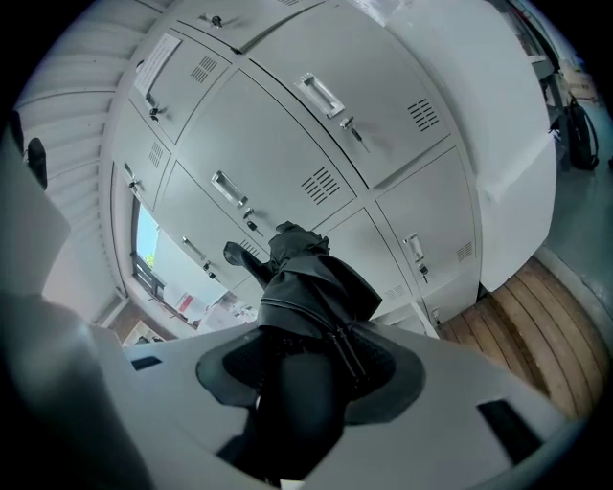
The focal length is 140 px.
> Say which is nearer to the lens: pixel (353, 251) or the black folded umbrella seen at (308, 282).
The closer one is the black folded umbrella seen at (308, 282).
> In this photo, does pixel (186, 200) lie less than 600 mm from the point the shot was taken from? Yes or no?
yes
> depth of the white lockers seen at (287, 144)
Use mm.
281 mm, roughly.
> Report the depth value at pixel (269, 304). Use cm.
Its depth is about 10.1 cm.
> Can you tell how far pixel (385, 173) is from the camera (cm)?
Around 28.7 cm.
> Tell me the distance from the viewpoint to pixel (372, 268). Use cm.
Around 43.5 cm.
